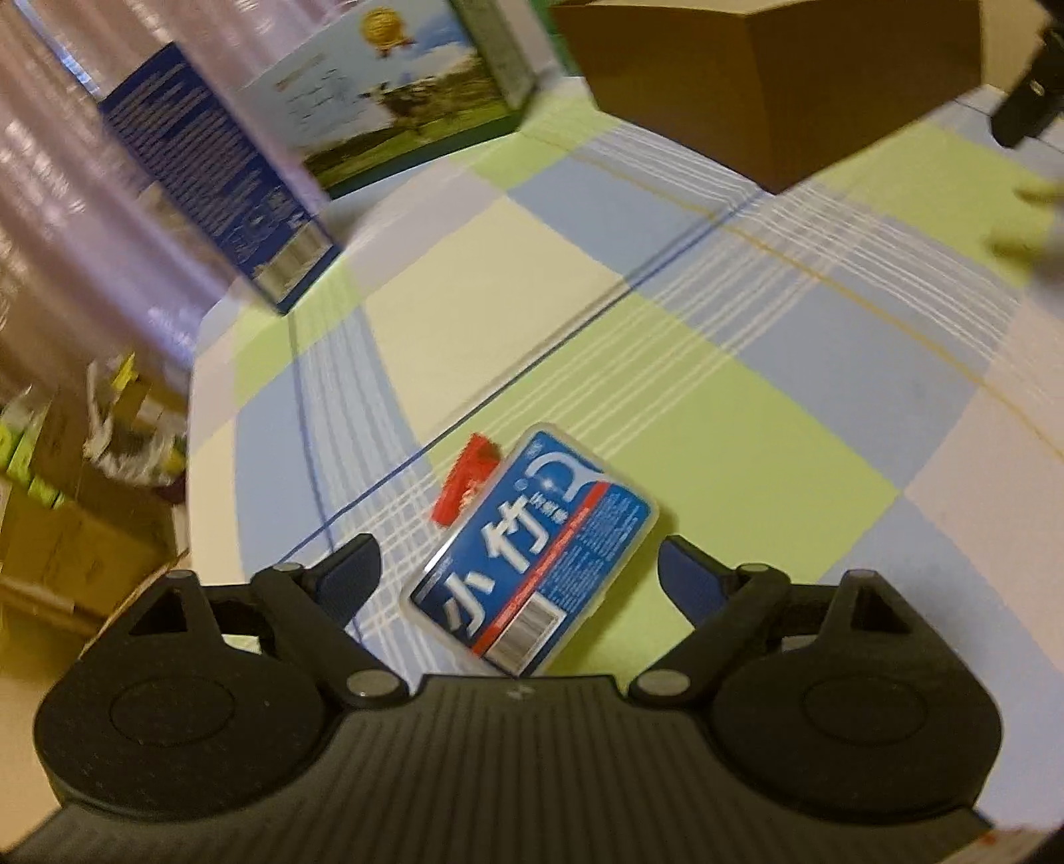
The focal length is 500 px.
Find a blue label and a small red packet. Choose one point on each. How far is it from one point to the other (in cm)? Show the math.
Blue label: pixel (164, 112), depth ≈ 26.7 cm
Small red packet: pixel (474, 457), depth ≈ 23.1 cm
Offset across the image ≈ 38.2 cm
Depth offset = 26.7 - 23.1 = 3.6 cm
Straight-line distance = √(offset across the image² + depth offset²) = √(38.2² + 3.6²) = 38.4 cm
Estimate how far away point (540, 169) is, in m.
0.38
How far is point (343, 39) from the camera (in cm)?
36.5
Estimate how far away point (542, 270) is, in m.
0.30
